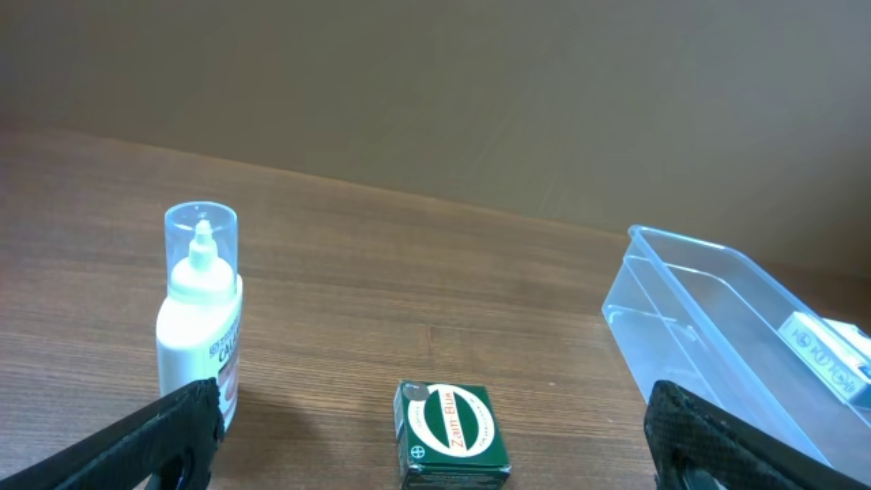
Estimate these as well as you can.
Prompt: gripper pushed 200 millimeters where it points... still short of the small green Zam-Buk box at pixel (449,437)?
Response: No

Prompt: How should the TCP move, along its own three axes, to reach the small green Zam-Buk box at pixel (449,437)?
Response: Right by 8 millimeters / down by 143 millimeters / forward by 112 millimeters

